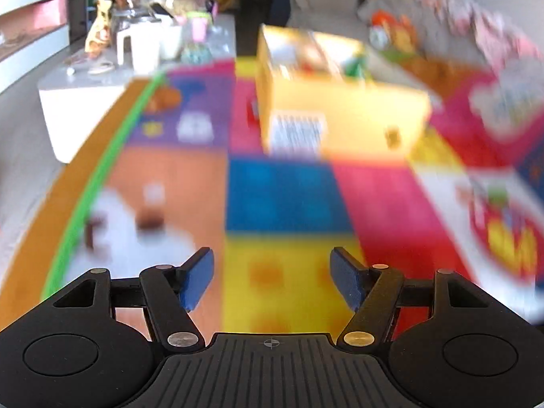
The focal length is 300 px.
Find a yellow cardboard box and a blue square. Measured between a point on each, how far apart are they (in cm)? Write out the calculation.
Yellow cardboard box: at (323, 115), depth ≈ 25.3 cm
Blue square: at (283, 197), depth ≈ 23.5 cm
Difference in the image plane ≈ 7.8 cm
Depth difference = 25.3 - 23.5 = 1.8 cm
Distance = √(difference in the image plane² + depth difference²) = √(7.8² + 1.8²) = 8.0 cm
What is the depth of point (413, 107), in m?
0.25
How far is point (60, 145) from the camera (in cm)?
72.0
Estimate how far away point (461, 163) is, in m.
0.32
